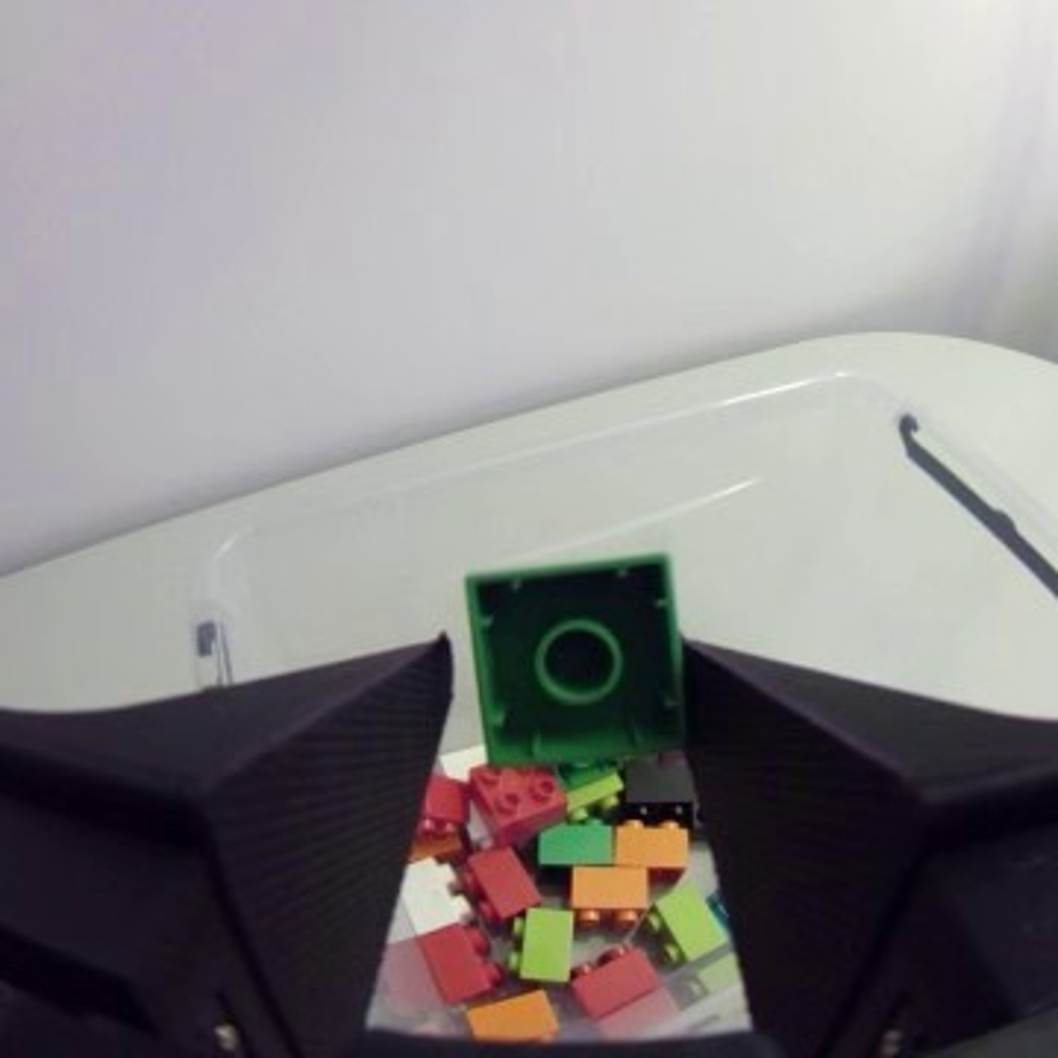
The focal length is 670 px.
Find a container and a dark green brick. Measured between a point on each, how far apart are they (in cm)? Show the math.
Container: pixel (383, 530), depth: about 20.7 cm
Dark green brick: pixel (574, 662), depth: about 9.8 cm
Difference in the image plane: about 6.0 cm
Depth difference = 20.7 - 9.8 = 10.9 cm
Straight-line distance = sqrt(difference in the image plane^2 + depth difference^2) = sqrt(6.0^2 + 10.9^2) = 12.4 cm
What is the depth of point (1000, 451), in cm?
53.7
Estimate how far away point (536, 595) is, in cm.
10.0
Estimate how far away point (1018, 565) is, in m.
0.218
